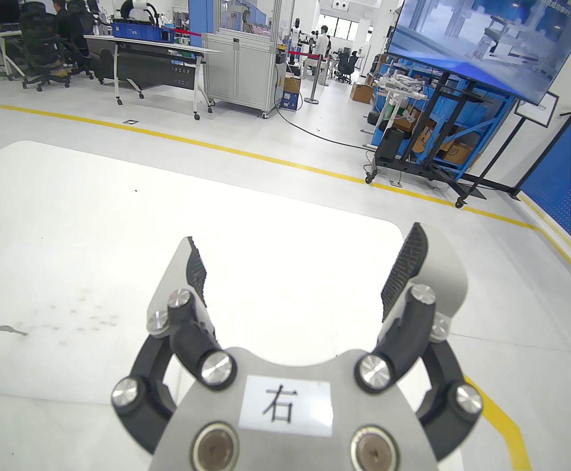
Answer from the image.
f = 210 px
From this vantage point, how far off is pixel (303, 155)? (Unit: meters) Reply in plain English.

2.37 metres.

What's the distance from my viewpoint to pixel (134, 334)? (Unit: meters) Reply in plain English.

Close to 0.24 metres.

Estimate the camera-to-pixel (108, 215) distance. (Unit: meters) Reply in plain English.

About 0.36 metres from the camera.

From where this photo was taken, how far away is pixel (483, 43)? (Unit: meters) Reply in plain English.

Looks like 1.50 metres.

